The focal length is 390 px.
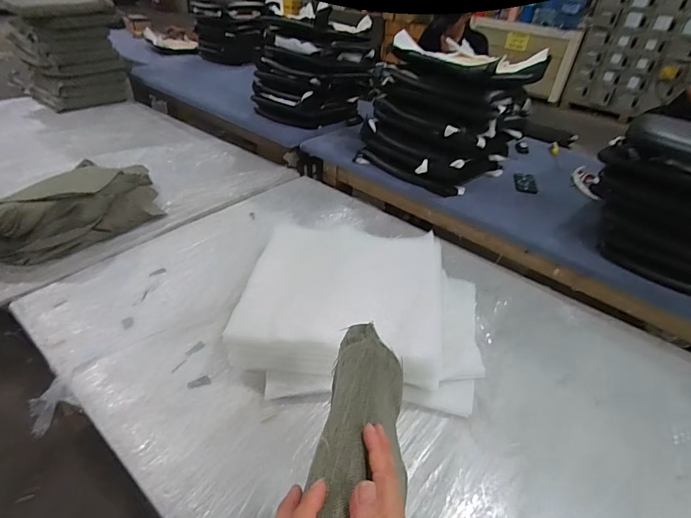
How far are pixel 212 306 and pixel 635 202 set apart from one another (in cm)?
126.8

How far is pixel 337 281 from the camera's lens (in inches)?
40.85

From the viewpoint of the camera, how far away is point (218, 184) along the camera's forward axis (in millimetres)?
1729

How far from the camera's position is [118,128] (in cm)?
219.7

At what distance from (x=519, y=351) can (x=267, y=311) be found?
693 millimetres

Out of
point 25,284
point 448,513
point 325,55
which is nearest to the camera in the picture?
point 448,513

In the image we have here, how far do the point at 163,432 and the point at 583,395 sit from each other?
1.017 m

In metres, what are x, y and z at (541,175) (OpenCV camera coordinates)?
(0.840, -0.357, 1.679)

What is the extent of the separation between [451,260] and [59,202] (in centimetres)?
127.1

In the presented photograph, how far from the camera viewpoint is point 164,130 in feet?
7.137

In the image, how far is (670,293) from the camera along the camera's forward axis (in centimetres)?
112.1

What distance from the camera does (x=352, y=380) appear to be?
0.486m

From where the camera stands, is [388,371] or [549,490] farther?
[549,490]

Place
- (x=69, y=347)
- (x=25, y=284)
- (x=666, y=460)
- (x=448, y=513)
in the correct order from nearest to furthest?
1. (x=448, y=513)
2. (x=666, y=460)
3. (x=69, y=347)
4. (x=25, y=284)

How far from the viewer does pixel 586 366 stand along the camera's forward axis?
106.1 cm

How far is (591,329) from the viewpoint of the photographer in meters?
1.159

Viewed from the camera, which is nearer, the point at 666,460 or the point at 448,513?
the point at 448,513

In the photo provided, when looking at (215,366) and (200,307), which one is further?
(200,307)

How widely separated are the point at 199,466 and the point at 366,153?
4.255 feet

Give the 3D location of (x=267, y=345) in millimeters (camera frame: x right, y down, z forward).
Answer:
(-181, 200, 909)

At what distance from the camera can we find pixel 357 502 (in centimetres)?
32.4

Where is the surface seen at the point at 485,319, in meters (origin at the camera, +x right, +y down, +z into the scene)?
(0.415, 0.180, 1.162)

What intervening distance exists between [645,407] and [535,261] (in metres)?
0.547
